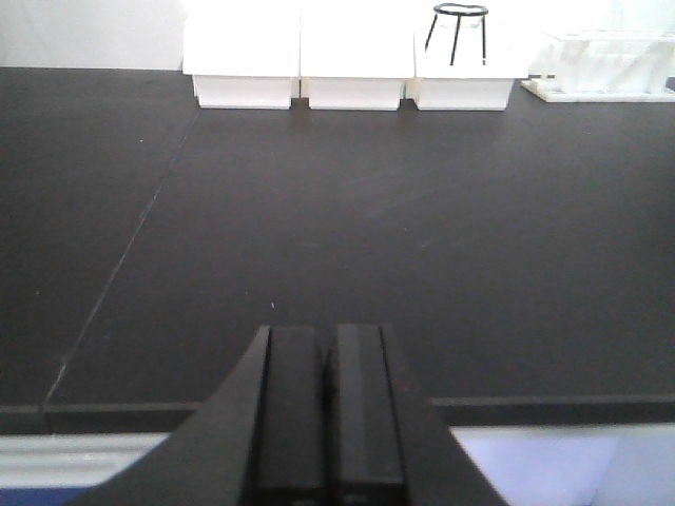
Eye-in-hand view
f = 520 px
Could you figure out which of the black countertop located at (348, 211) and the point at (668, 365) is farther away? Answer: the black countertop located at (348, 211)
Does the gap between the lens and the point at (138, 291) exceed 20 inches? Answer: no
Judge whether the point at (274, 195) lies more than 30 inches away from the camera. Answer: no
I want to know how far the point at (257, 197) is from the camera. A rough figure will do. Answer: about 20 inches
